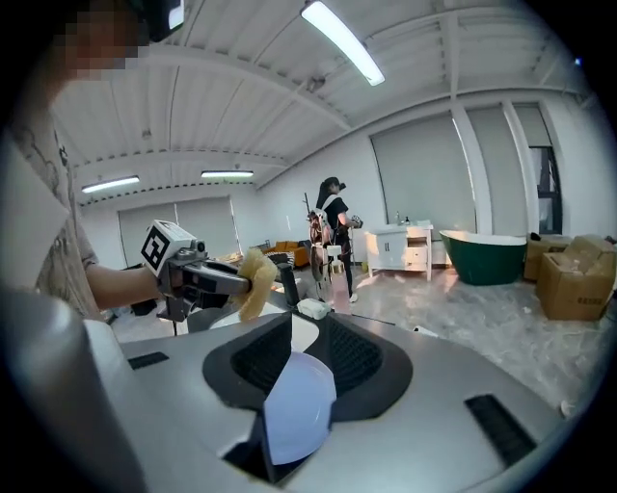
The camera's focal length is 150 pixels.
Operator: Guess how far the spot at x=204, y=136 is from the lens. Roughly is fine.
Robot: The spot at x=204, y=136 sits about 71 in away.
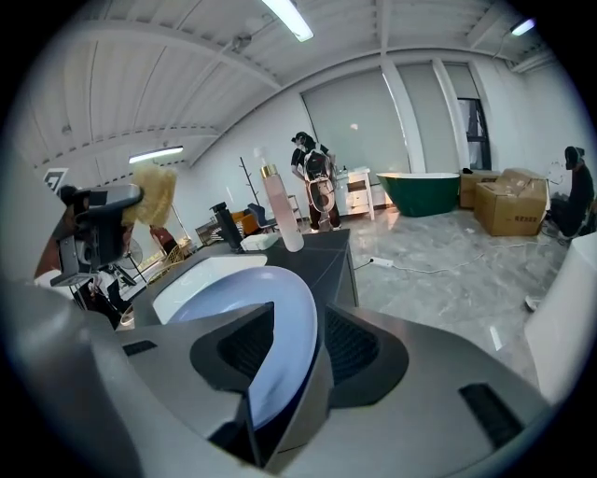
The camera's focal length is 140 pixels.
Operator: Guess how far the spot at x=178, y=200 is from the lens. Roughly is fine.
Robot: The spot at x=178, y=200 sits about 146 in away.
